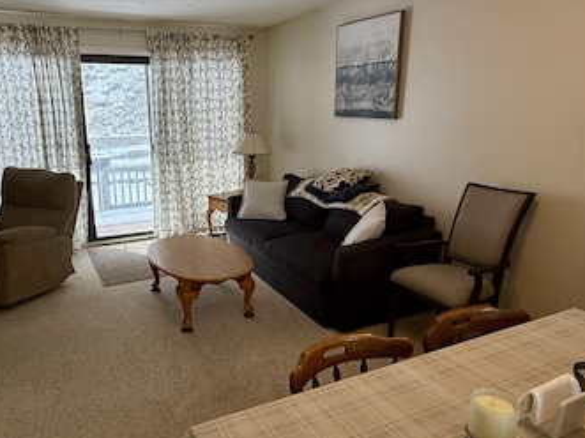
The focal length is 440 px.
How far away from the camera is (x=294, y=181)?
183 inches

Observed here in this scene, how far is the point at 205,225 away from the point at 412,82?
2921 millimetres

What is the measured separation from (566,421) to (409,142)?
286 centimetres

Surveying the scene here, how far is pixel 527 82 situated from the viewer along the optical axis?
283 cm

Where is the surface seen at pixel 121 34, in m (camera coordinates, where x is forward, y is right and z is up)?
(4.49, -1.82, 1.93)

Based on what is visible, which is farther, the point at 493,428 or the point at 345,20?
the point at 345,20

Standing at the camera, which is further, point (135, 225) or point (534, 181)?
point (135, 225)

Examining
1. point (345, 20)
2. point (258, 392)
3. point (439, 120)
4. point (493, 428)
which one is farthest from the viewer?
point (345, 20)

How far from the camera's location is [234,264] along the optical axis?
10.4 ft

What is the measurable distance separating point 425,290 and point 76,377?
2.08 meters

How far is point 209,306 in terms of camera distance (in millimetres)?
3344

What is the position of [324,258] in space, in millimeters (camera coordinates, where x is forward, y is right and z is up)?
(3172, 202, -284)

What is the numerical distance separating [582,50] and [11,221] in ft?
13.9

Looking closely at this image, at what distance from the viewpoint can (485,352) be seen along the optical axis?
4.34ft

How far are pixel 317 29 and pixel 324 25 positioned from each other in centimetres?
12

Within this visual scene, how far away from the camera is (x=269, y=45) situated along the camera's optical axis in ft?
17.4

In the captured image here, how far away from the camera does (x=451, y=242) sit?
3.10 meters

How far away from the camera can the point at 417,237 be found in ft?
10.6

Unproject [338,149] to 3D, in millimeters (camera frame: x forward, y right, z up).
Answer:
(4399, 414, 675)

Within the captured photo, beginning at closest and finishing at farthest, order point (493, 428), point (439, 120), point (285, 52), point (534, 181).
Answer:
point (493, 428) → point (534, 181) → point (439, 120) → point (285, 52)

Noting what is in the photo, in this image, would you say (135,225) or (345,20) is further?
(135,225)

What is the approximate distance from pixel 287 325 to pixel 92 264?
7.43 ft

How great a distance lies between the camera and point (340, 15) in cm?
411
